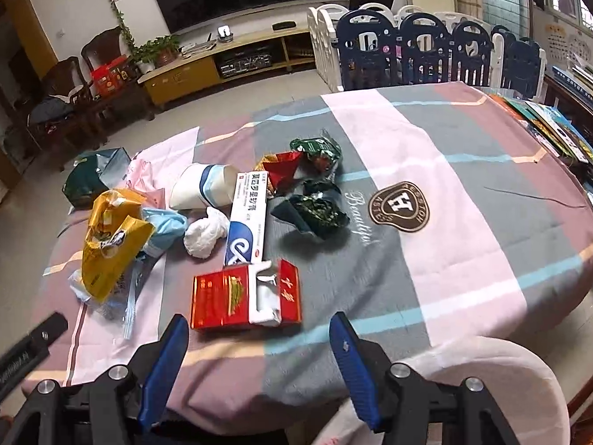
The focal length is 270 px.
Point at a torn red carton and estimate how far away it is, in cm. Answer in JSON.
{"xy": [245, 296], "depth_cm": 23.8}
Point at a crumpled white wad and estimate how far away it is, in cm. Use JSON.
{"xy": [204, 234], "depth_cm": 30.2}
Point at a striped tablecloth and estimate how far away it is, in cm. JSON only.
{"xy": [464, 210], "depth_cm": 26.3}
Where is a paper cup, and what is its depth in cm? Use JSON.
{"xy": [201, 186], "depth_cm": 34.0}
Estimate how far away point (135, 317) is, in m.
0.286
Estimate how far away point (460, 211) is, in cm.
26.4
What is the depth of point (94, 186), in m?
0.436
